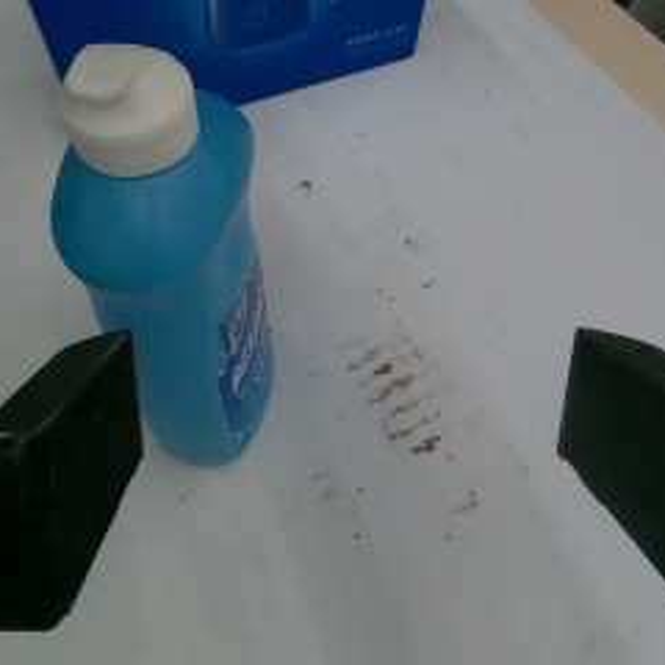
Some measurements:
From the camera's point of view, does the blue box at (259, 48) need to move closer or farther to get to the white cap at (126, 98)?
Closer
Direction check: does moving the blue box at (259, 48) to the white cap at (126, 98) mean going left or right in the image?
Left
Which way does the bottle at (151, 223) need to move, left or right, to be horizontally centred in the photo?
Right
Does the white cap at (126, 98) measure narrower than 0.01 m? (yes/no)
No
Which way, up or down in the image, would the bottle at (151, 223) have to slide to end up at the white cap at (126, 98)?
Up
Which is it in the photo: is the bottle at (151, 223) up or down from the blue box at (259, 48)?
Down
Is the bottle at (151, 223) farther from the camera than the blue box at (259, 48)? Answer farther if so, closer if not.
Closer
